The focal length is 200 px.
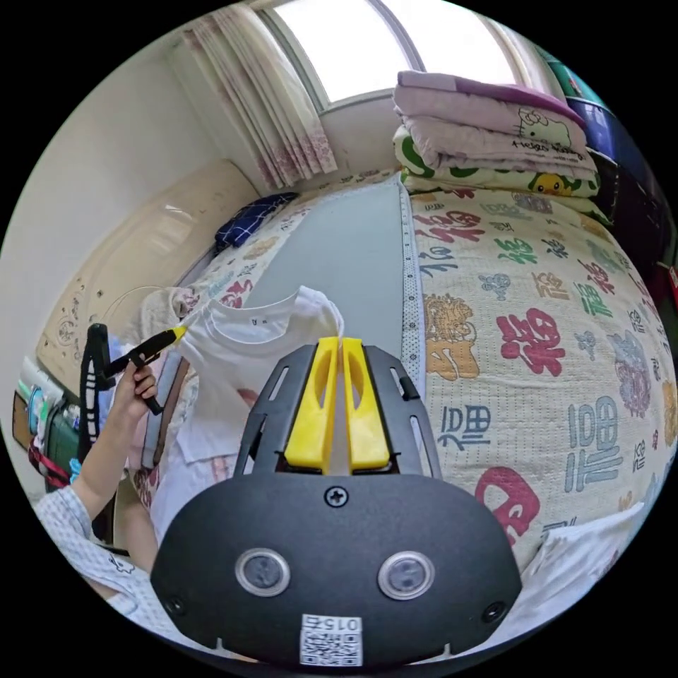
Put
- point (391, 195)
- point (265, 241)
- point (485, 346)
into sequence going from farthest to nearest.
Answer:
point (265, 241) > point (391, 195) > point (485, 346)

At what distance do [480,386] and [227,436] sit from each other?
0.438 m

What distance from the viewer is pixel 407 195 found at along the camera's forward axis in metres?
0.636

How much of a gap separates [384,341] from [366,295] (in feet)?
0.395

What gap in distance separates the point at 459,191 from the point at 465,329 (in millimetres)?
650

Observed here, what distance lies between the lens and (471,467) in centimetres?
19.3

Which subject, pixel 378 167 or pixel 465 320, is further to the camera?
pixel 378 167

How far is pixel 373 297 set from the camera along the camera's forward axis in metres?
0.388

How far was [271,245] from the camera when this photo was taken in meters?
0.784

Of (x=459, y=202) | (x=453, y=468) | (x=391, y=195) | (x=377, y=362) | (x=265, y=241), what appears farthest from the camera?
(x=265, y=241)

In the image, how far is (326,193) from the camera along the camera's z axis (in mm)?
1053

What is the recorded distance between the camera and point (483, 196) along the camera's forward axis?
489mm

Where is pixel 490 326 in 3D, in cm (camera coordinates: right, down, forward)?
(25.3, -2.9, 27.9)

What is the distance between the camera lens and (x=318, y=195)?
3.554 ft

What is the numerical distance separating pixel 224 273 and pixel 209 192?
97.9cm

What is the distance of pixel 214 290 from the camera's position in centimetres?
74.0

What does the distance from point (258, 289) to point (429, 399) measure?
1.806 feet

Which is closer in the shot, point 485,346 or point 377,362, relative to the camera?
point 377,362

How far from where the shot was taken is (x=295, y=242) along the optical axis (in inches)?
26.98

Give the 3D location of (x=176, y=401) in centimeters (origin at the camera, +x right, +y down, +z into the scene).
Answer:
(-49.5, 17.4, 47.0)

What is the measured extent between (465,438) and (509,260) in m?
0.391

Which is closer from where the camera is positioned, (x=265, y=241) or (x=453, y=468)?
(x=453, y=468)

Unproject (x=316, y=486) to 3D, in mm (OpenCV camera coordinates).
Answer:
(-6, 39, 46)
